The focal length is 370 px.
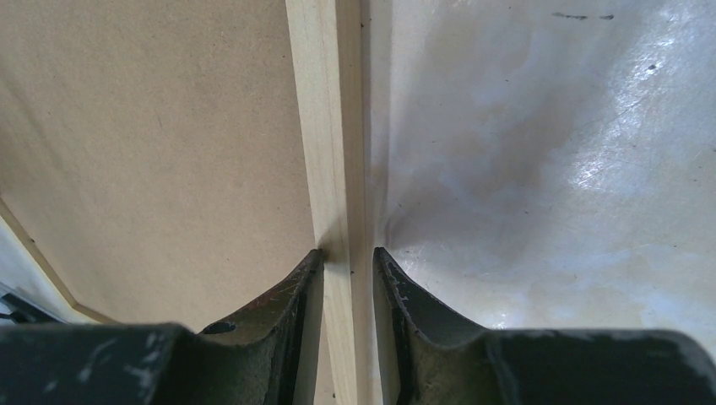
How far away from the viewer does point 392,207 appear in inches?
5.45

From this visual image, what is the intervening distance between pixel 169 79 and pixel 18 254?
39.1 cm

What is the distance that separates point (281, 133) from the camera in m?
0.141

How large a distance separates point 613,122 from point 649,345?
0.262 feet

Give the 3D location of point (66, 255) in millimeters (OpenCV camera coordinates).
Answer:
(-263, 45, 324)

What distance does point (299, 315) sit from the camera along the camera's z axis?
3.47 inches

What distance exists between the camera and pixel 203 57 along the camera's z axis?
0.449 feet

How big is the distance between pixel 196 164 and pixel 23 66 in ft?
0.372

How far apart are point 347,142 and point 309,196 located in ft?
0.121

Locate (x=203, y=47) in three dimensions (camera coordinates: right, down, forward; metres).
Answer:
(-0.058, -0.058, 0.134)

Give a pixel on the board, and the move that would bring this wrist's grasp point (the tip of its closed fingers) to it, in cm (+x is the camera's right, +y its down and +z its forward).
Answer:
[152,152], offset (-10.0, -4.7, 3.3)

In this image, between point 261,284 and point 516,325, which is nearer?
point 516,325

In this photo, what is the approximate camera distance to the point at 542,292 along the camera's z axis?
13.2 centimetres

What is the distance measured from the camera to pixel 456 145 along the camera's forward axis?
0.114 meters

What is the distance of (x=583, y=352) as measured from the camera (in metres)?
0.032

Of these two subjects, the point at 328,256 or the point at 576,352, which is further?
the point at 328,256

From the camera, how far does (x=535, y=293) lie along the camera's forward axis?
0.436ft
